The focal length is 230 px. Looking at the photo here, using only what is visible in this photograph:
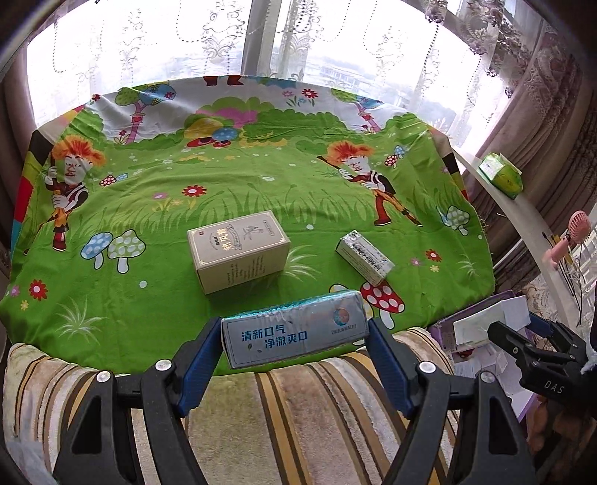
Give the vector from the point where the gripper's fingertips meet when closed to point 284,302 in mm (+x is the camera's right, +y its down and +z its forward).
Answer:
(-10, 13, 116)

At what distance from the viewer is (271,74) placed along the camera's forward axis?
1.557 feet

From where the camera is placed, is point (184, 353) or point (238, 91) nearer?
point (184, 353)

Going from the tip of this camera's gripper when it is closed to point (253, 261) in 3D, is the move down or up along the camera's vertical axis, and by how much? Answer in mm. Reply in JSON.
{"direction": "up", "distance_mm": 31}

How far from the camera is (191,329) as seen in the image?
0.207 m

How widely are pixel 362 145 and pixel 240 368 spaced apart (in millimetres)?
545

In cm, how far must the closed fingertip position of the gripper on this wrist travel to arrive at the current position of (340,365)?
8.2

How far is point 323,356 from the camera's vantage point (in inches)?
8.62

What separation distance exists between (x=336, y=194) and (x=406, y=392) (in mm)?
360

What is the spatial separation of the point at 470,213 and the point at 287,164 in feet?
1.282

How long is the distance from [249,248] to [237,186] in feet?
0.591

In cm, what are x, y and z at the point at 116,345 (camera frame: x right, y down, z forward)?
(-18.3, 9.0, 17.2)

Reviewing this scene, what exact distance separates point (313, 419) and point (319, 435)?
0.50 inches

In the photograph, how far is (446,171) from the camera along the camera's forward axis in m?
0.389

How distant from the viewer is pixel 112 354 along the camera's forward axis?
16.5 cm

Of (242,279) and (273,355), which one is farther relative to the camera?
(242,279)

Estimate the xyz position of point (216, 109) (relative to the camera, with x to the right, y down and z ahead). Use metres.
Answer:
(-0.187, -0.357, 0.444)

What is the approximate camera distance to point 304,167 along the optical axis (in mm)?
426

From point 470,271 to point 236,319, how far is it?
0.407m

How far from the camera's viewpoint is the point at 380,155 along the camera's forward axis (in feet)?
1.556

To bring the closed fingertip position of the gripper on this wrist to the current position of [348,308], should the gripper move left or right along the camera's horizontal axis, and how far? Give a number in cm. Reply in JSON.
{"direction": "right", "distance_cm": 2.7}

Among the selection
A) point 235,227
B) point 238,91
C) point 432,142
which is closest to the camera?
point 235,227

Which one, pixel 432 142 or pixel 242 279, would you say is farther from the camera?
pixel 432 142

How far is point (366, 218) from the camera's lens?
0.358 meters

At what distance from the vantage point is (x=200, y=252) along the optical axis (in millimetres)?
205

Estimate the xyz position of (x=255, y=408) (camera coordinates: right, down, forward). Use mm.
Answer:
(-26, 101, 130)

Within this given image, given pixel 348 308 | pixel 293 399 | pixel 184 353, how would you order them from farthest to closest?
pixel 293 399 > pixel 348 308 > pixel 184 353
